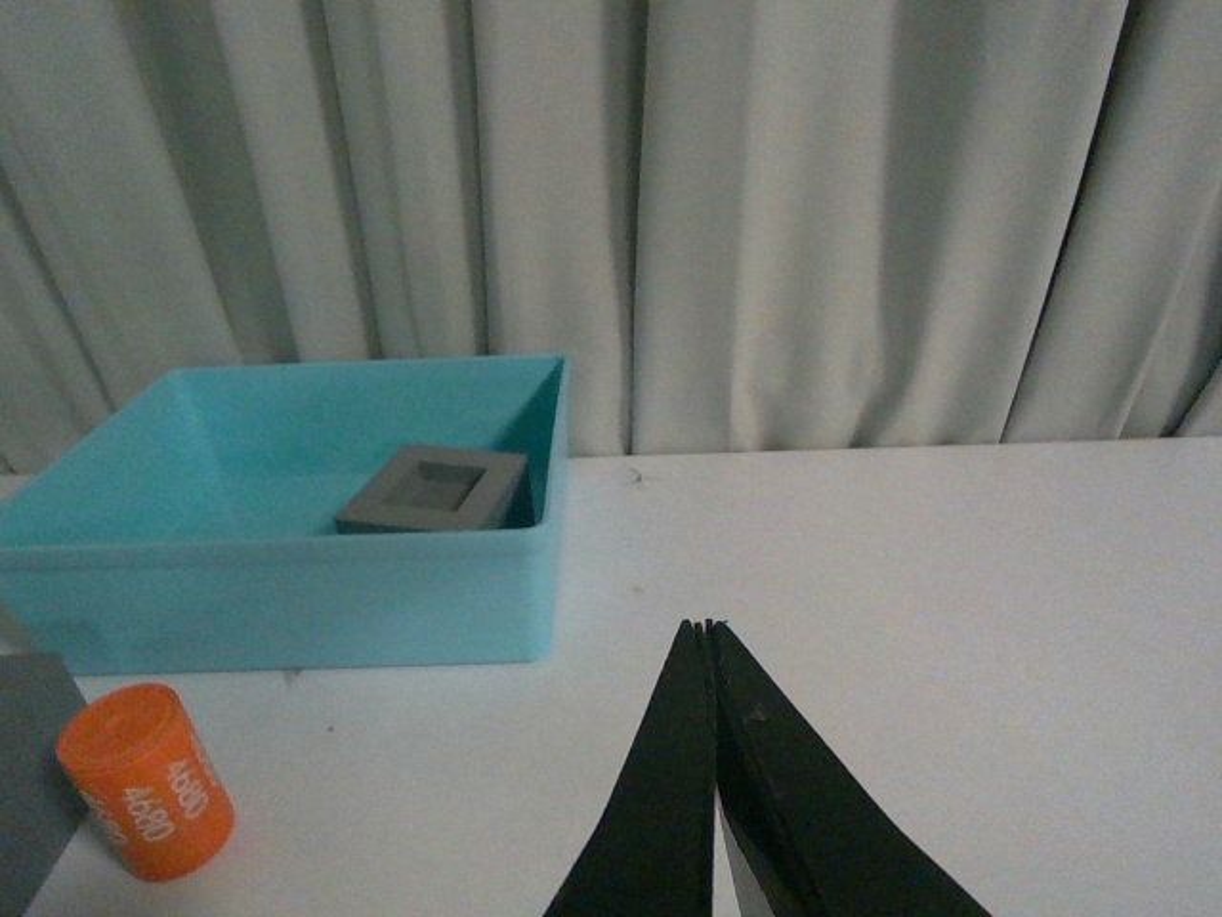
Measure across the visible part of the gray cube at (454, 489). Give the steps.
Real size ≈ 9.6 cm
Edge pixels: (361, 489), (518, 489)
Size in the image = 518 - 361 = 157 px
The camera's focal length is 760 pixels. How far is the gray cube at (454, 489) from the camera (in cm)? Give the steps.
Depth = focal length × real size / size in the image = 760 × 9.6 / 157 = 46.5 cm
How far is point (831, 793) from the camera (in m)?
0.068
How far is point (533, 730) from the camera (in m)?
0.415
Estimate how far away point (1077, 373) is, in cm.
61.3
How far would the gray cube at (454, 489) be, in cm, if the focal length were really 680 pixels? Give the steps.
Depth = focal length × real size / size in the image = 680 × 9.6 / 157 = 41.6 cm
